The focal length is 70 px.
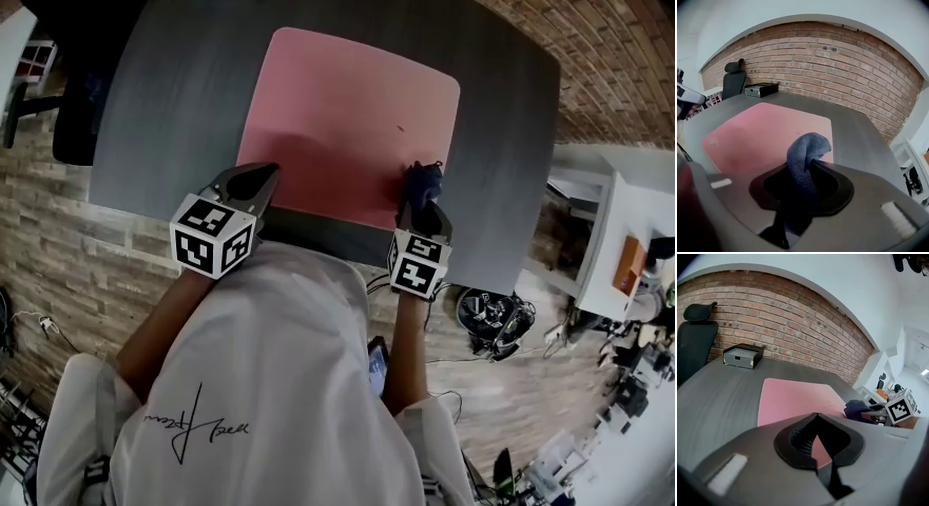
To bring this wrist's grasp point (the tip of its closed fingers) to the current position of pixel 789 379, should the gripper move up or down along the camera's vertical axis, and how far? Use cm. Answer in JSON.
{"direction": "up", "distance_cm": 5.1}

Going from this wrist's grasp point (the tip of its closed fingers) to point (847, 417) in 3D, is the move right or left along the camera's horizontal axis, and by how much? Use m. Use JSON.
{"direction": "right", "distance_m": 0.171}

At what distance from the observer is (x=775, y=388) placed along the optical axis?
34.3cm

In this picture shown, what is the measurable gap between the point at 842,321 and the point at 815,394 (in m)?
0.80

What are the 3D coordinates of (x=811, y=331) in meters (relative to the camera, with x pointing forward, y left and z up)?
(0.596, -0.065, 0.444)

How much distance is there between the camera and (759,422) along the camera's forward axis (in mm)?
193

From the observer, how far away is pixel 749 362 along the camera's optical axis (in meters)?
0.38

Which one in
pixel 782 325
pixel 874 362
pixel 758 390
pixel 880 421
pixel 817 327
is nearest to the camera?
pixel 880 421

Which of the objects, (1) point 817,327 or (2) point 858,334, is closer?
(1) point 817,327

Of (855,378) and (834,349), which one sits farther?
(855,378)

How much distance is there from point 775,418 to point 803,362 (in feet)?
2.00

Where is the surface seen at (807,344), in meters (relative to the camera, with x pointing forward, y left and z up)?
(0.659, -0.032, 0.331)

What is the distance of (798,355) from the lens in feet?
2.28

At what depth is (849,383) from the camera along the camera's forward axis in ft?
3.86

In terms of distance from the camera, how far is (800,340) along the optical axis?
0.62m

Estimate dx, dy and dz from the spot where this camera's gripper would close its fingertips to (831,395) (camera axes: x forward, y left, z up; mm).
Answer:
(329, -151, -52)

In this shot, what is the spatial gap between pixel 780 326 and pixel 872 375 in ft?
4.86

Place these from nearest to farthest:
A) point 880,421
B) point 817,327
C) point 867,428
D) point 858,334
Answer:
point 867,428 < point 880,421 < point 817,327 < point 858,334

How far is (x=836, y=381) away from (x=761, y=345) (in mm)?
758

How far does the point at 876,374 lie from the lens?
990mm

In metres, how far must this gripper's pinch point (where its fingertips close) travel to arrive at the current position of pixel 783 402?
0.22

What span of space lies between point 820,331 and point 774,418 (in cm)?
74.6

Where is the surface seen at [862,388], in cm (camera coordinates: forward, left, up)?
(100.4, -98.6, -15.5)

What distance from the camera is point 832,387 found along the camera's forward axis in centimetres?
54.2

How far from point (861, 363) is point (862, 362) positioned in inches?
2.15

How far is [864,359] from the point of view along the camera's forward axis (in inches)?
37.99
